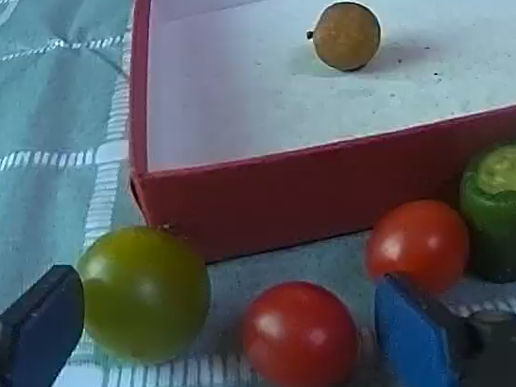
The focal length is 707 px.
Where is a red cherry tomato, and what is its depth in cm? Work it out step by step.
Position in the image: (301, 338)
Endpoints: (247, 363), (352, 315)
Span in the image = √((352 - 247)² + (363 - 315)²) = 115 px
Real span ≈ 2.6 cm
Distance = focal length × real span / span in the image = 707 × 2.6 / 115 = 16.0 cm
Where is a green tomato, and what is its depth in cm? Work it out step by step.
Position in the image: (145, 293)
Endpoints: (136, 226), (156, 364)
Span in the image = √((156 - 136)² + (364 - 226)²) = 139 px
Real span ≈ 3.4 cm
Distance = focal length × real span / span in the image = 707 × 3.4 / 139 = 17.3 cm
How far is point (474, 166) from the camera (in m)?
0.180
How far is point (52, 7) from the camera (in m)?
0.405
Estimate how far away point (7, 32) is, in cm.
38.5
